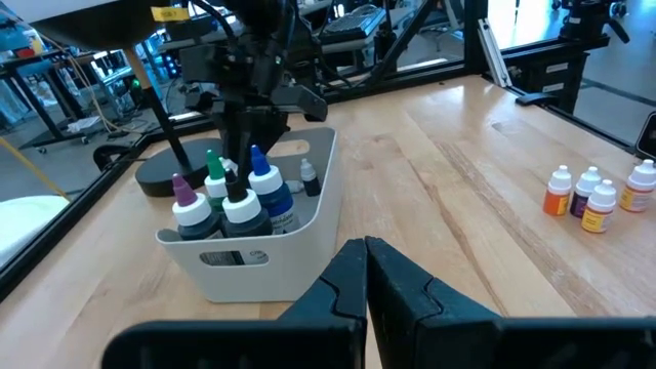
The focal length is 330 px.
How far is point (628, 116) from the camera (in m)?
2.105
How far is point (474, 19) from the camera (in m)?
0.661
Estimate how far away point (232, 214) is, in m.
0.247
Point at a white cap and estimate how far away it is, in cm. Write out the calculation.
Position in the image: (242, 210)
Opposite edges: (226, 213), (259, 201)
Span in the image = sqrt((259 - 226)^2 + (213 - 201)^2) = 35 px
Real span: about 2.6 cm
Distance = focal length * real span / span in the image = 330 * 2.6 / 35 = 24.5 cm
